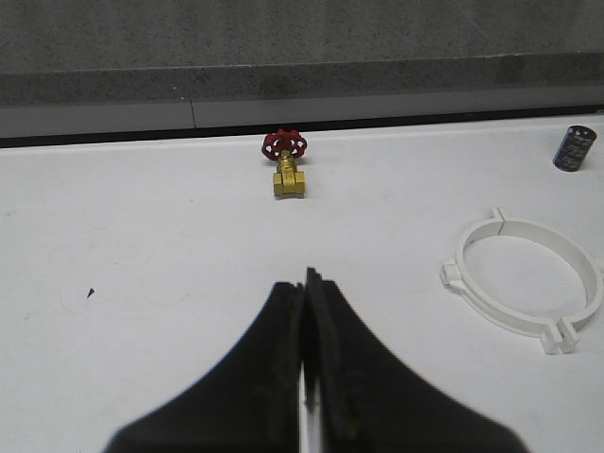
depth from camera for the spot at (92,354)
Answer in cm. Approximately 37.1cm
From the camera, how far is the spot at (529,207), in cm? Approximately 49.8cm
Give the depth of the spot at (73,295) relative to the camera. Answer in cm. Approximately 41.1cm
